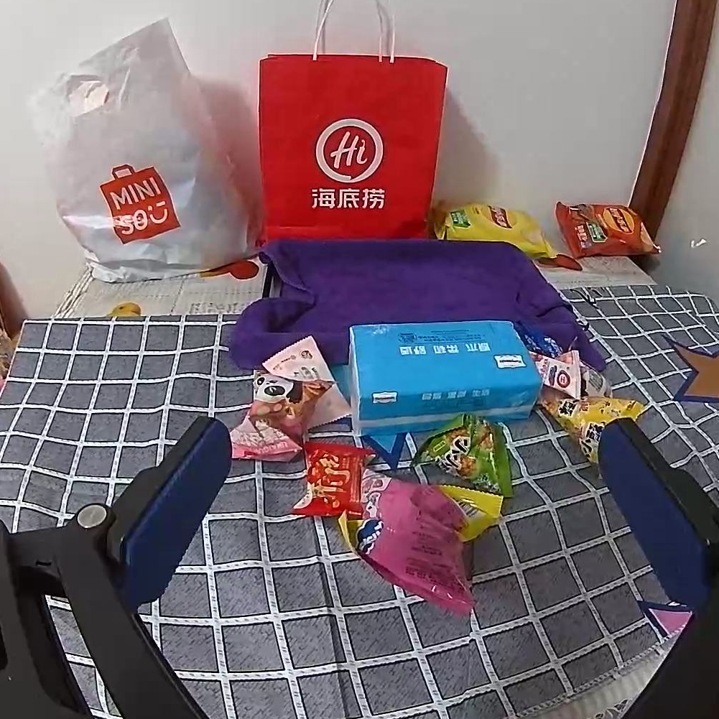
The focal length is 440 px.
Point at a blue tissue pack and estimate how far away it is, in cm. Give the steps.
Pixel: (417, 378)
Opposite edges: (350, 380), (535, 369)
Apparent span = sqrt((535 - 350)^2 + (380 - 369)^2) = 185 px
Physical span ≈ 15.5 cm
Distance from the camera = focal length * physical span / apparent span = 440 * 15.5 / 185 = 36.9 cm
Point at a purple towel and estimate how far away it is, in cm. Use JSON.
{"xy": [334, 284], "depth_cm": 54.6}
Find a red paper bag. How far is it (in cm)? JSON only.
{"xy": [350, 128], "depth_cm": 51.4}
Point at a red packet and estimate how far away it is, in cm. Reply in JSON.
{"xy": [334, 465], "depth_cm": 30.2}
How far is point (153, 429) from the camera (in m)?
0.321
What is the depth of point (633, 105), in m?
0.686
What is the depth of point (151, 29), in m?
0.343
